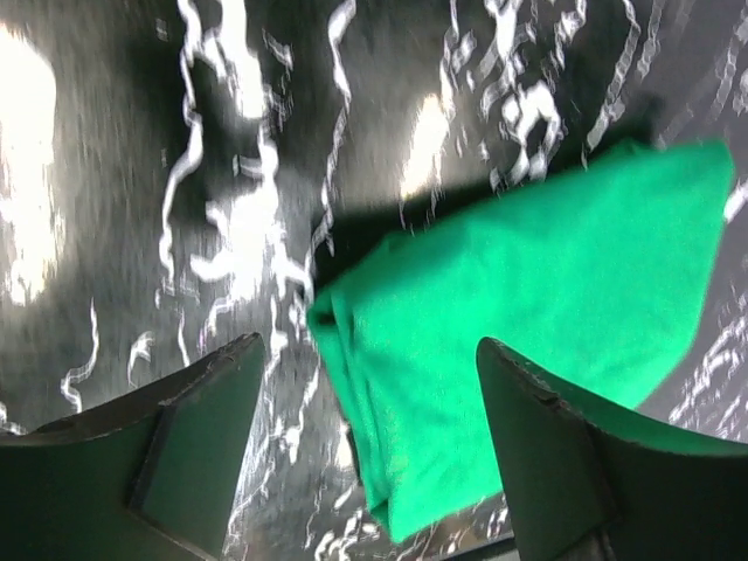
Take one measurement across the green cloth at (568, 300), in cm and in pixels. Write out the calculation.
Physical span ≈ 21.8 cm
Opposite edges: (344, 414), (721, 223)
Apparent span = √((721 − 344)² + (414 − 223)²) = 423 px
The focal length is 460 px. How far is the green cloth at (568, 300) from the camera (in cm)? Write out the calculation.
Distance from the camera = focal length × physical span / apparent span = 460 × 21.8 / 423 = 23.7 cm
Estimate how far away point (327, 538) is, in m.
0.328
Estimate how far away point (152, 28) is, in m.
0.132
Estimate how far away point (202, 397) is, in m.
0.096
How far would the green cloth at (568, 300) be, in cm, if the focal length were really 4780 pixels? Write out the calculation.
Distance from the camera = focal length × physical span / apparent span = 4780 × 21.8 / 423 = 246.3 cm
